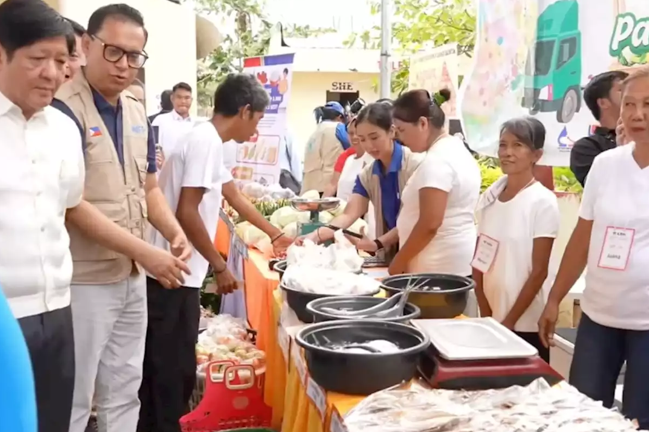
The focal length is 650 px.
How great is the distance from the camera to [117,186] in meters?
2.03

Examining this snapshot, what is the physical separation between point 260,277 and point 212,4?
462 inches

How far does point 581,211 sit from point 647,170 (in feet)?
0.87

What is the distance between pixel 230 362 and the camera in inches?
102

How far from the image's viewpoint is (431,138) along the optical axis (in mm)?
2792

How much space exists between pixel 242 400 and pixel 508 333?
4.26 ft

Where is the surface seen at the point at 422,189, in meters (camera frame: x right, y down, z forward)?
(0.39, -0.11, 2.62)

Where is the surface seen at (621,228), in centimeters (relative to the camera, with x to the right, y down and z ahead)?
(90, 4, 197)

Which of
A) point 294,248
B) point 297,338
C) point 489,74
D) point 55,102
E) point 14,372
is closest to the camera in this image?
point 14,372

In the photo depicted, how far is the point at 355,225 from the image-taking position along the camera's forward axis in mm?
3812

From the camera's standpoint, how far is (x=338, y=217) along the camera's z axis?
3.35 metres

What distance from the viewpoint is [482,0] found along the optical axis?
383 centimetres

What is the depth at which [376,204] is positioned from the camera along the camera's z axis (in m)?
3.26

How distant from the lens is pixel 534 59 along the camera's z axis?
3.22 m

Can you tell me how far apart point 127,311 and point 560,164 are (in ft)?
6.57

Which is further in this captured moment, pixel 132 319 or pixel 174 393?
pixel 174 393

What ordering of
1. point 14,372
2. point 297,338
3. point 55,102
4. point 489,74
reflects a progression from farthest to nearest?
1. point 489,74
2. point 55,102
3. point 297,338
4. point 14,372

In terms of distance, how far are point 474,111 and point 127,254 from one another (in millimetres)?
2545

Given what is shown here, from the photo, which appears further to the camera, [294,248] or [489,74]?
[489,74]

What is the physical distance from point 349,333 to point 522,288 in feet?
3.69

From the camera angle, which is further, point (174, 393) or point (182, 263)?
point (174, 393)

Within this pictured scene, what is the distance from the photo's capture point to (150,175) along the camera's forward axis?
231 centimetres

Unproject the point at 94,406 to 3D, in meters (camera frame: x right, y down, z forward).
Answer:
(-0.89, 0.73, 2.50)
